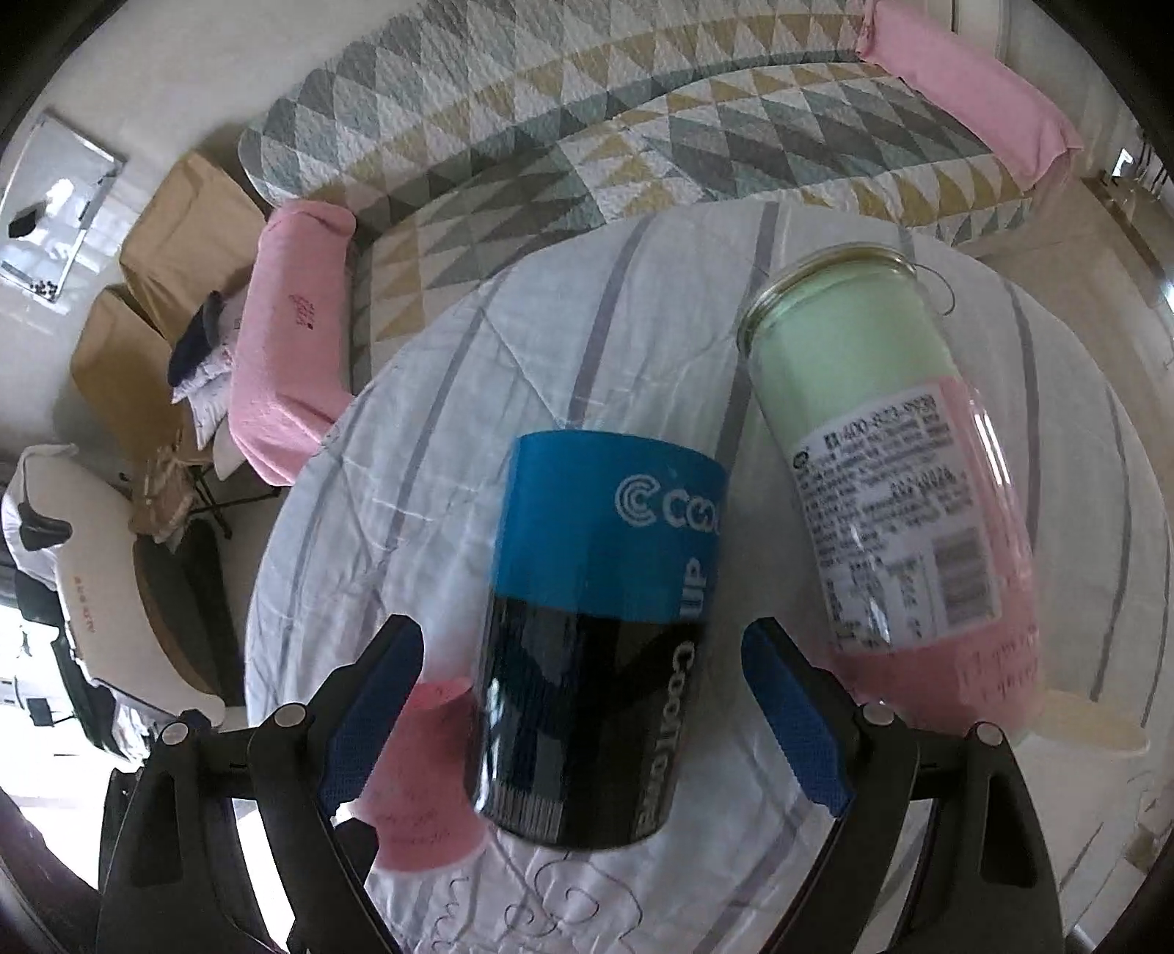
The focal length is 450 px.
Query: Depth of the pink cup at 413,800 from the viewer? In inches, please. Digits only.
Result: 4.4
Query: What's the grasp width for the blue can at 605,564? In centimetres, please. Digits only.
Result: 5.3
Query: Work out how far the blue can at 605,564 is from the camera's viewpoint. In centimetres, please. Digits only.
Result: 9.8
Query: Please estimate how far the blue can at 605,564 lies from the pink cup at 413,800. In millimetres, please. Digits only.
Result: 98
